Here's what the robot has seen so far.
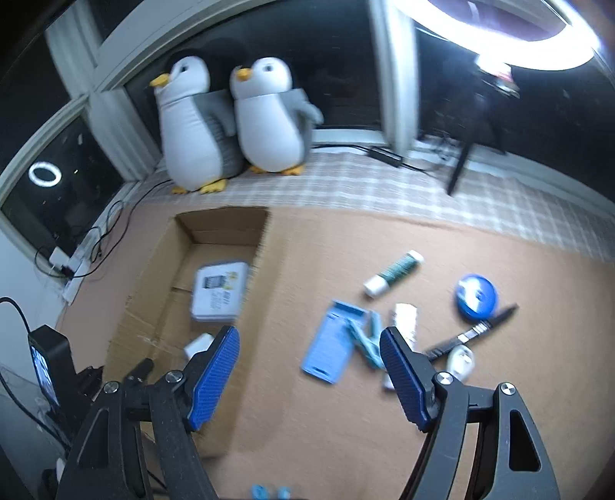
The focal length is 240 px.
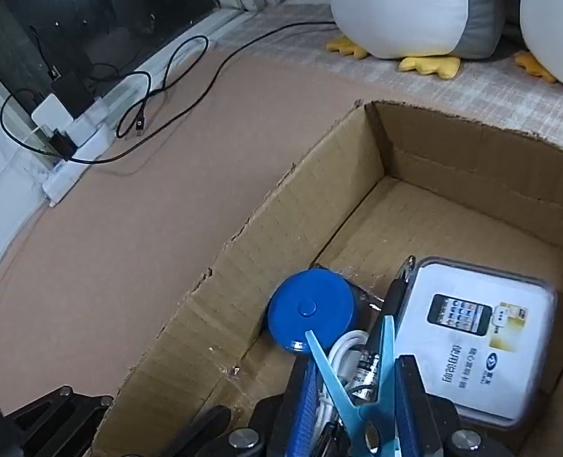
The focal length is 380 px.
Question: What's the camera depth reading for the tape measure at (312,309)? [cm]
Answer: 20.0 cm

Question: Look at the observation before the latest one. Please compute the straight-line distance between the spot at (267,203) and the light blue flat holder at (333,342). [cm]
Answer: 24.0 cm

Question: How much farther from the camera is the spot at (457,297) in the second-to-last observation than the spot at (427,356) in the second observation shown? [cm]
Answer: 6.4 cm

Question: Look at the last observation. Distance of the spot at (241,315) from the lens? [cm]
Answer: 20.7 cm

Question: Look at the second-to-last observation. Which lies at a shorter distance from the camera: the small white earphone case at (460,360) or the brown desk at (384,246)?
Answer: the small white earphone case

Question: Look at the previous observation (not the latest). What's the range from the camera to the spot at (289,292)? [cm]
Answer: 26.5 cm

